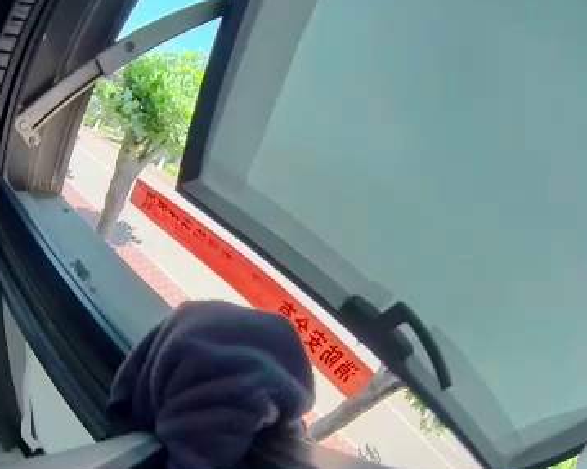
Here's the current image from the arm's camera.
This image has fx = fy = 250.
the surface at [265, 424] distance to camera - 7.0 centimetres
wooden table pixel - not in view
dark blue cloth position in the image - [216, 376]
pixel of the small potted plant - not in view
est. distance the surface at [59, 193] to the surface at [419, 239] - 46.7 centimetres
